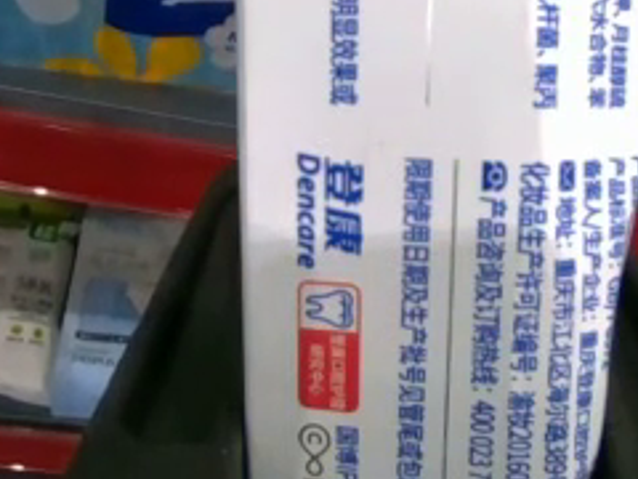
1. What's the camera depth reading for the spot at pixel column 182, row 139? Answer in millimeters. Answer in JSON.
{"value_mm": 401}
2. Of the spot at pixel column 195, row 166 and the spot at pixel column 136, row 283, which is a longer way from the camera? Answer in JSON.
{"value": "spot at pixel column 136, row 283"}
3. closer to camera: the spot at pixel column 134, row 264 or the spot at pixel column 112, row 3? Answer in JSON.
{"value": "spot at pixel column 112, row 3"}
